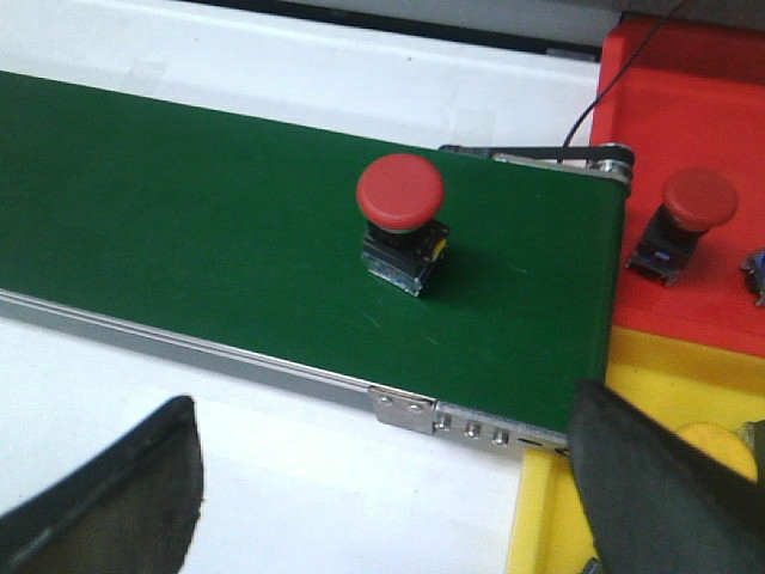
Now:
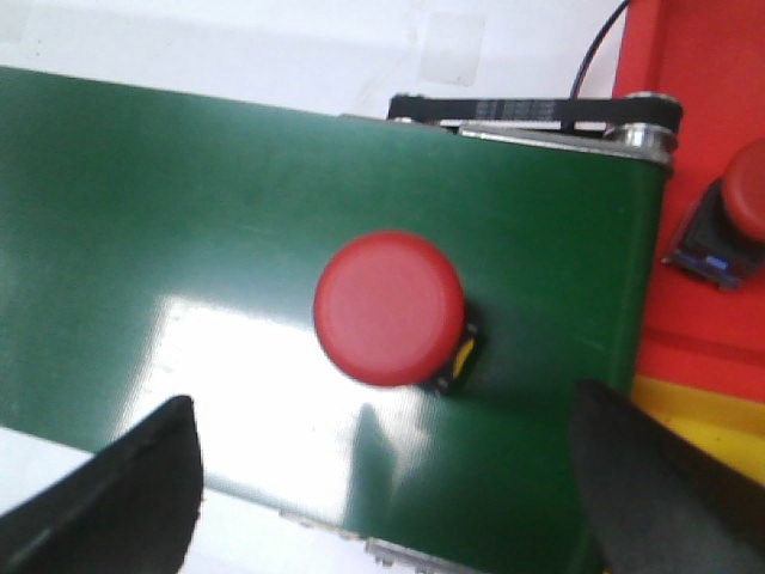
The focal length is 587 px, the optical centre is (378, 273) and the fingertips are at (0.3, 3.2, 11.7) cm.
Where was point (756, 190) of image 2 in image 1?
[683, 194]
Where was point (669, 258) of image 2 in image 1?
[631, 261]
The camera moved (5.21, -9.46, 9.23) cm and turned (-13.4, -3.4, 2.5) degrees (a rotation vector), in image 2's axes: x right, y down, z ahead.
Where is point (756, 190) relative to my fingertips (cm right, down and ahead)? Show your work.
Same point in image 1: (683, 194)
Lens distortion: small
Corrected for the turn = (683, 194) rotated by (13.4, 3.4, -2.5) degrees = (744, 25)
Shift in y = 25 - 190 = -165 px
Pixels from centre = 25 - 273 = -248 px
Depth = (focal length × move down - pixels from centre × move ahead) / shift = (587 × (-9.46) - (-248) × 9.23) / (-165) = (-5553.02 - (-2289.04)) / (-165) = -3263.98 / (-165) = 19.8 cm
Right of the camera ≈ 12.6 cm
Down from the camera ≈ -2.7 cm
From the fingertips = (right, down, depth) - fingertips = (12.6, -2.7, 19.8) - (0.3, 3.2, 11.7) = (12.3, -5.9, 8.1) cm
Would the fingertips close on that exact spot? no
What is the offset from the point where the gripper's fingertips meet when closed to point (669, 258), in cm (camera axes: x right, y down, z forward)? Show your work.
Same point in image 1: (631, 261)
Lens distortion: small
Corrected for the turn = (631, 261) rotated by (13.4, 3.4, -2.5) degrees = (680, 105)
Shift in y = 105 - 258 = -153 px
Pixels from centre = 105 - 273 = -168 px
Depth = (focal length × move down - pixels from centre × move ahead) / shift = (587 × (-9.46) - (-168) × 9.23) / (-153) = (-5553.02 - (-1550.64)) / (-153) = -4002.38 / (-153) = 26.2 cm
Right of the camera ≈ 12.8 cm
Down from the camera ≈ -0.6 cm
From the fingertips = (right, down, depth) - fingertips = (12.8, -0.6, 26.2) - (0.3, 3.2, 11.7) = (12.5, -3.8, 14.5) cm
Would the fingertips close on that exact spot? no
